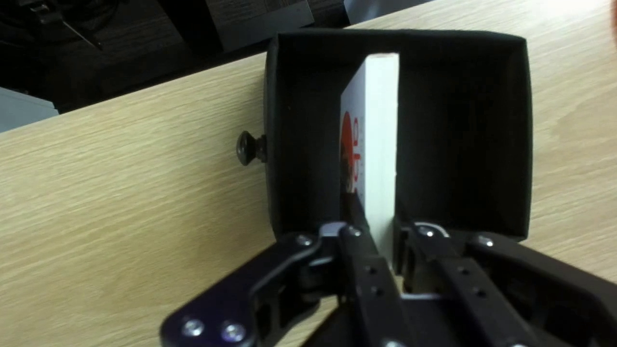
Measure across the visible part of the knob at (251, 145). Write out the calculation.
True span ≈ 1.8 cm
Opposite edges: (251, 134), (251, 162)
Span in the image = 162 − 134 = 28 px
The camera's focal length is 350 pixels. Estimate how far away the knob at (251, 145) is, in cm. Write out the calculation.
Distance from the camera = focal length × true span ÷ span in the image = 350 × 1.8 ÷ 28 = 22.5 cm
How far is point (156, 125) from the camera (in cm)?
26.9
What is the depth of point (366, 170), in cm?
15.0
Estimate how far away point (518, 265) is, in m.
0.108
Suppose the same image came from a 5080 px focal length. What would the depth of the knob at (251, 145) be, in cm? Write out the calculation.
Distance from the camera = focal length × true span ÷ span in the image = 5080 × 1.8 ÷ 28 = 326.6 cm
